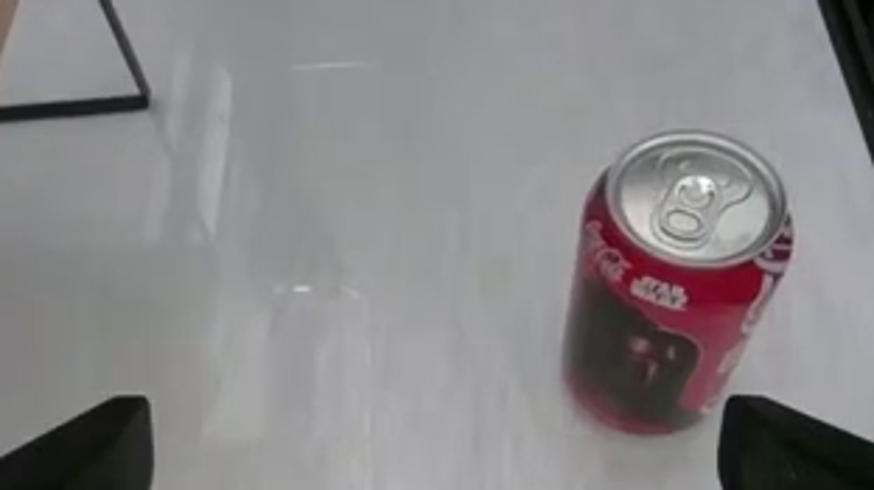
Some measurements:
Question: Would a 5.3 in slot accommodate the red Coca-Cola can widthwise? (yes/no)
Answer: Yes.

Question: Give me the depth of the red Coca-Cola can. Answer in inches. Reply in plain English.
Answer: That's 10.8 in.

